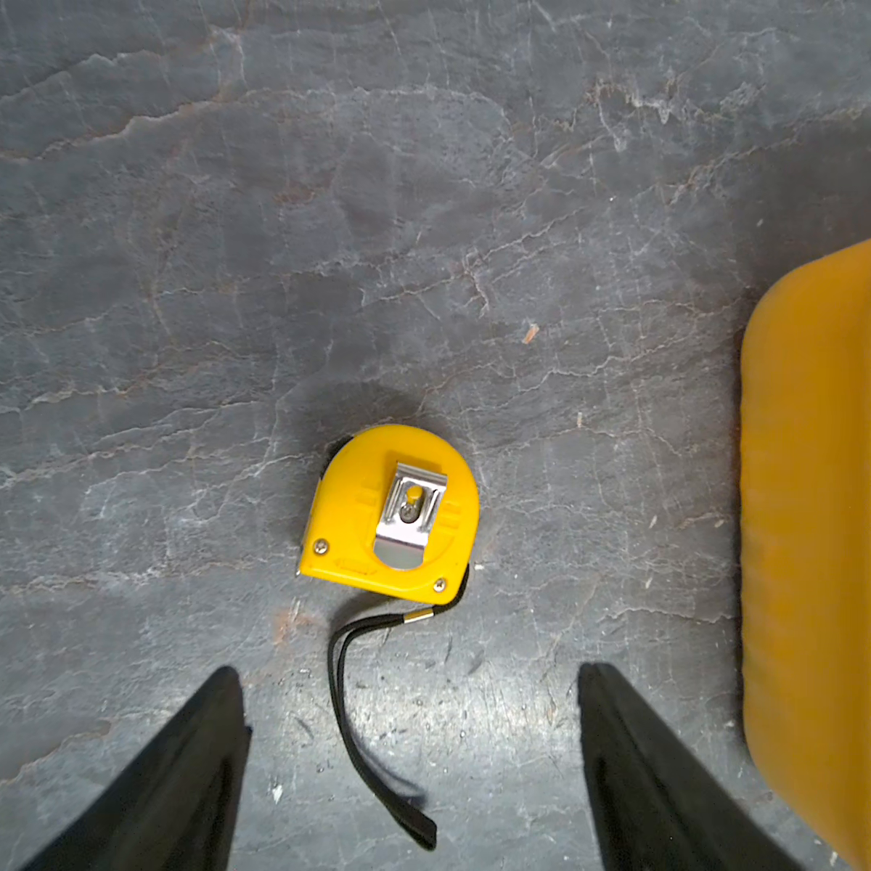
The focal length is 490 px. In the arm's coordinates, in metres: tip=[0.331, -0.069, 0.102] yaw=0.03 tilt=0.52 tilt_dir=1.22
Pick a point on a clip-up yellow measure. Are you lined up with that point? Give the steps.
Clip-up yellow measure: at (392, 524)
Spot straight below the gripper: (361, 588)
Offset right in the image ≈ 0.011 m
Offset up in the image ≈ 0.020 m
Image right, in the arm's axes = (cos(yaw), sin(yaw)) = (cos(0.03), sin(0.03)) = (1.000, 0.030)
Image up, in the arm's axes = (-sin(yaw), cos(yaw)) = (-0.030, 1.000)
Move = offset right · image right + offset up · image up = 0.011 · (1.000, 0.030) + 0.020 · (-0.030, 1.000) = (0.010, 0.020) m
Target = tip + move = (0.331, -0.069) + (0.010, 0.020) = (0.341, -0.049) m
Distance to move = √(0.010² + 0.020²) = 0.022 m
Lined up (within 0.02 m)? 0.022 ≥ 0.02, so no
